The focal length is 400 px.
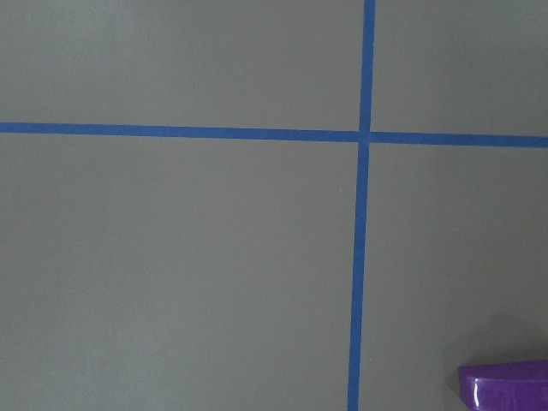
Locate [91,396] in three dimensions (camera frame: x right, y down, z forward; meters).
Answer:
(-0.175, 0.180, 0.379)

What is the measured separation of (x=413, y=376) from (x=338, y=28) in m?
0.317

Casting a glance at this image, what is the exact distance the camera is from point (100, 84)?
0.371 meters

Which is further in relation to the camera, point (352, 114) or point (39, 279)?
point (39, 279)

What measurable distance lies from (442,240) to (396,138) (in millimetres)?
99

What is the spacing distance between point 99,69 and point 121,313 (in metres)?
0.229

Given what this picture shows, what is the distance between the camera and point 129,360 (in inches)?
14.77

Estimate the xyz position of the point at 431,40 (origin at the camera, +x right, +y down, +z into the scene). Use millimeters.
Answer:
(137, -146, 347)

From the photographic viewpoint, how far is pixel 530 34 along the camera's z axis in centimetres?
34.1

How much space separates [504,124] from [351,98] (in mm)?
134

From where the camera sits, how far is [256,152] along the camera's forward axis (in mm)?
361

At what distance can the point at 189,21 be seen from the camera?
36.3 centimetres

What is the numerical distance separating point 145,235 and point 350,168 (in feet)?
0.650

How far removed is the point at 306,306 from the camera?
0.361m

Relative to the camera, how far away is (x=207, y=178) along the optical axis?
36.5cm

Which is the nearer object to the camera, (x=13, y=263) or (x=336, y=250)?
(x=336, y=250)

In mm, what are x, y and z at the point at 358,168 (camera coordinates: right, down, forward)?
(75, -35, 355)

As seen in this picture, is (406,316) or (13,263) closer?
(406,316)

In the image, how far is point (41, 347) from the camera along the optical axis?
0.381 m

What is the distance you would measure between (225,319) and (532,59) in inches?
13.94

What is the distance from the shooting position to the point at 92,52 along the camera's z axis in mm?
370
